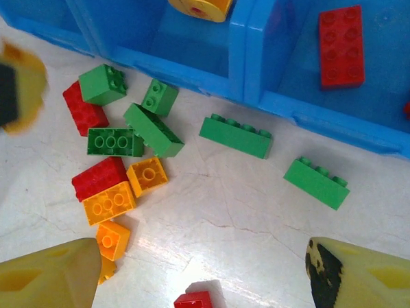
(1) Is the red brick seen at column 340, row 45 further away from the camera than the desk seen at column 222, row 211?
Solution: no
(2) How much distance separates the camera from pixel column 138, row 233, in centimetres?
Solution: It's about 30.8 cm away.
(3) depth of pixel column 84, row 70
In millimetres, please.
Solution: It's about 342 mm away.
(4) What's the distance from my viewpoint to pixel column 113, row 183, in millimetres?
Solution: Its depth is about 299 mm.
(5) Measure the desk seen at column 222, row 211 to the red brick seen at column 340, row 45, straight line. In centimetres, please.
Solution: Roughly 18.4 cm.
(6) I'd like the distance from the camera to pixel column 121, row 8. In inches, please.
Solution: Its depth is about 9.8 in.
